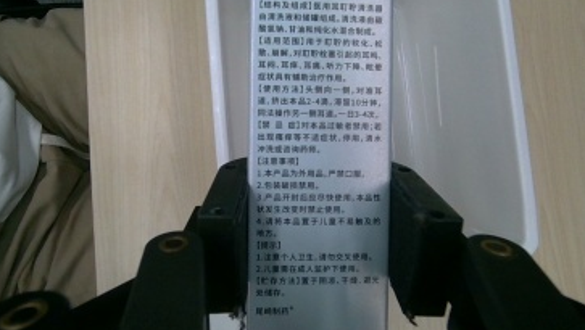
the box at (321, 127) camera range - 8.8 cm
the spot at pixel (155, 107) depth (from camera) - 32.0 cm
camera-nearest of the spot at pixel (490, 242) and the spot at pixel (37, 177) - the spot at pixel (490, 242)
